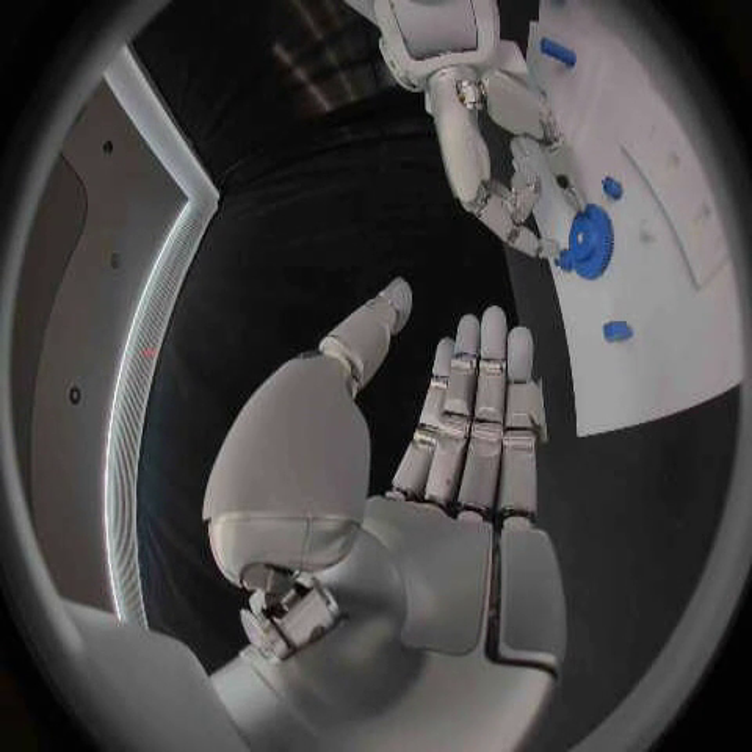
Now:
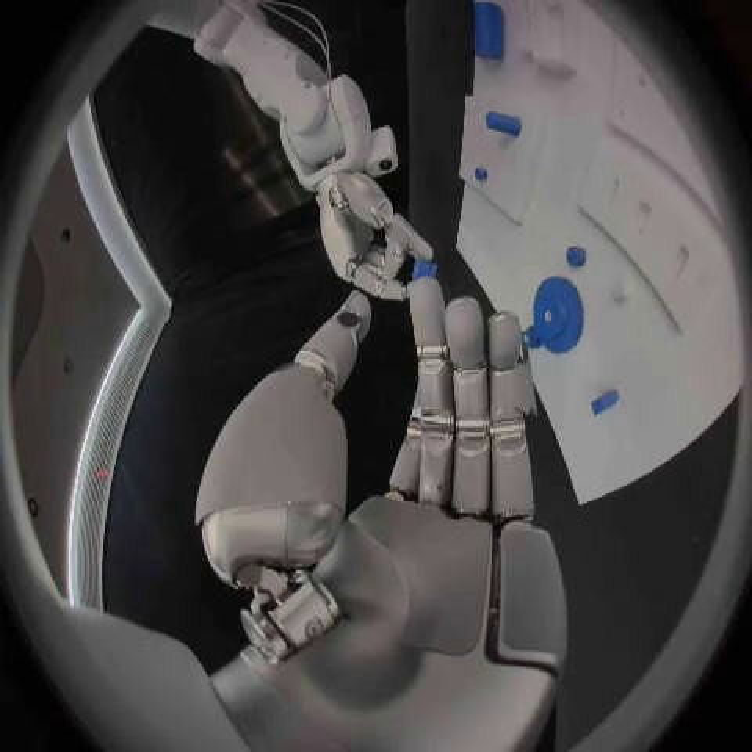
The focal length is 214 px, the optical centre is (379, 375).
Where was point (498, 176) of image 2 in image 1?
[554, 98]
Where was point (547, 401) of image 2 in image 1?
[567, 322]
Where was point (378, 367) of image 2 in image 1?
[422, 269]
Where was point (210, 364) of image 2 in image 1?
[258, 250]
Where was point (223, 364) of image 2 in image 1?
[270, 250]
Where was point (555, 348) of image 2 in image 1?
[582, 273]
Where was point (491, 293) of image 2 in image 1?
[536, 212]
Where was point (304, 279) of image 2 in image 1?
[357, 175]
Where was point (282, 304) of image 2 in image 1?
[333, 197]
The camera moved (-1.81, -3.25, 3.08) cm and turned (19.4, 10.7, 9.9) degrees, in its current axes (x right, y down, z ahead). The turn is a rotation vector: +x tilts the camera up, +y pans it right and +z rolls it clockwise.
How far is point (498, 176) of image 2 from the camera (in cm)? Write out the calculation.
In image 1: (554, 98)
Lens distortion: too large to triangulate
Depth ≈ 18.3 cm
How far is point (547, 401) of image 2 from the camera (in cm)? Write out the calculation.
In image 1: (567, 322)
Lens distortion: too large to triangulate
Depth ≈ 19.6 cm
